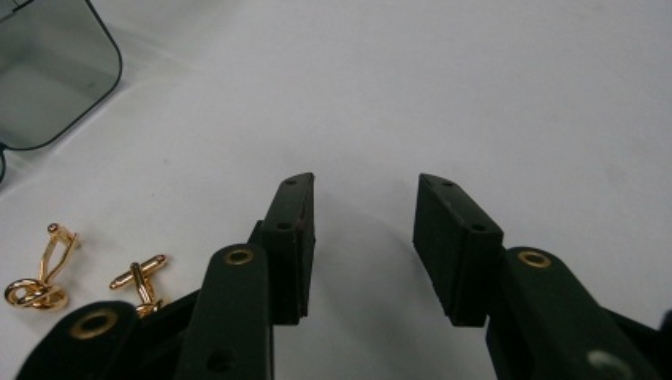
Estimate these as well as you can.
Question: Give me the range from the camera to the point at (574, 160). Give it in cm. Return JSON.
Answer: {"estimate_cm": 13.1}

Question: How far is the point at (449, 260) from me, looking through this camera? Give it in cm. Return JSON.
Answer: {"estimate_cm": 7.5}

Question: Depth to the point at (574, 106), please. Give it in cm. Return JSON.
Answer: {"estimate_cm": 14.6}

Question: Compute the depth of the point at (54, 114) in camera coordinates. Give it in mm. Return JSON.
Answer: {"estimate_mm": 149}

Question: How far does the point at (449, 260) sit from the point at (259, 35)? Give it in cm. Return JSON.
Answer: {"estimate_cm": 15.3}

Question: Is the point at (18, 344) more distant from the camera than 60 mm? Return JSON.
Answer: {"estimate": true}

